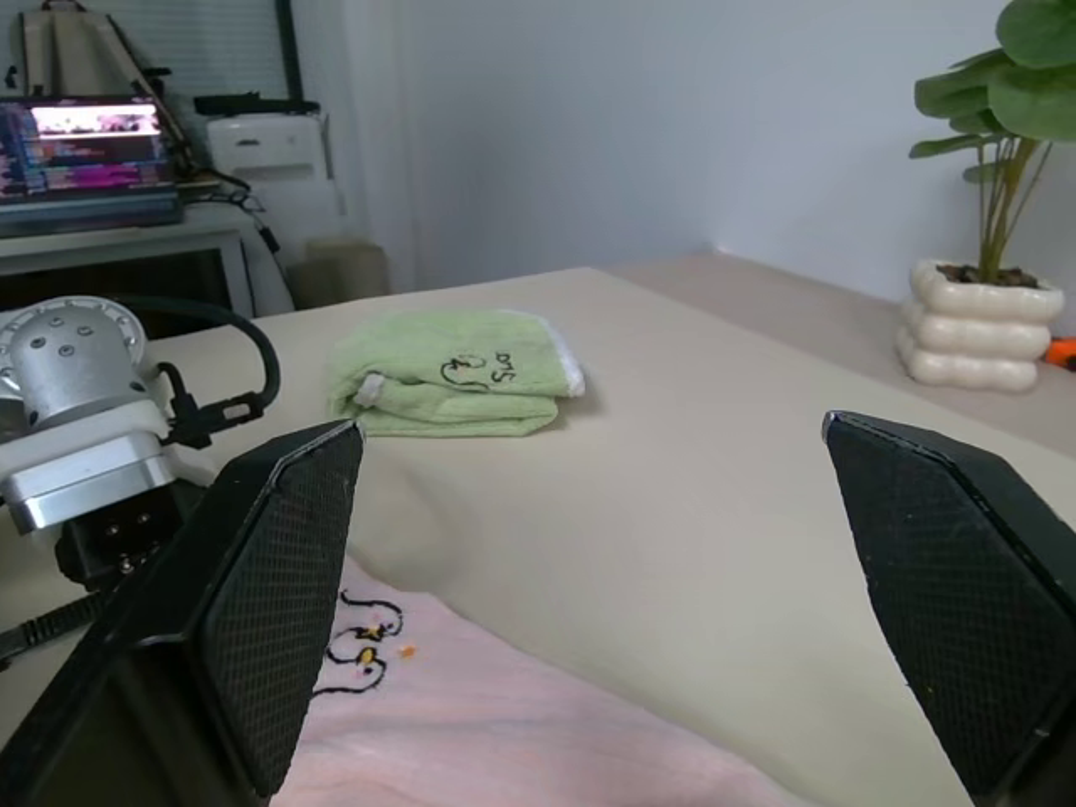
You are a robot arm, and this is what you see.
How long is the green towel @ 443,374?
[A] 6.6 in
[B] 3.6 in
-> A
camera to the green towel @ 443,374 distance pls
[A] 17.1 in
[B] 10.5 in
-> A
